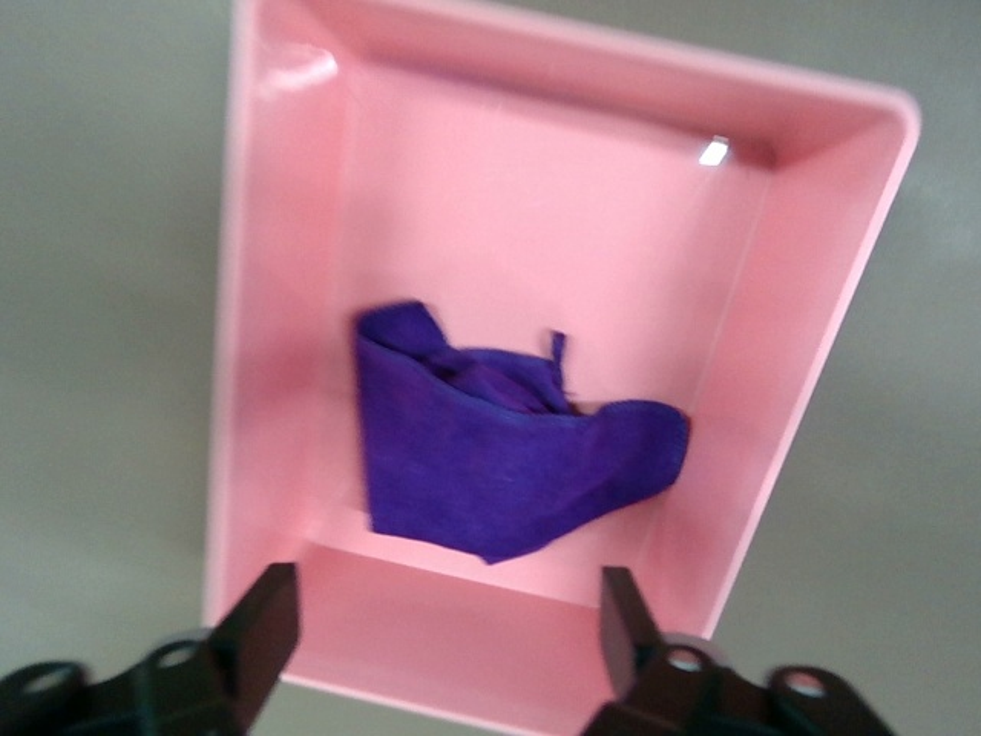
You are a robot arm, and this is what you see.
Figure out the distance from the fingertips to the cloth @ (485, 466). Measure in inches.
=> 6.2
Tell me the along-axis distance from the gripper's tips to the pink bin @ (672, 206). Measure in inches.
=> 6.3
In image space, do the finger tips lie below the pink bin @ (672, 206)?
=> yes
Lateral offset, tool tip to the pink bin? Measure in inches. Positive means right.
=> 4.1
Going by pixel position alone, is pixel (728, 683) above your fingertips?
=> no
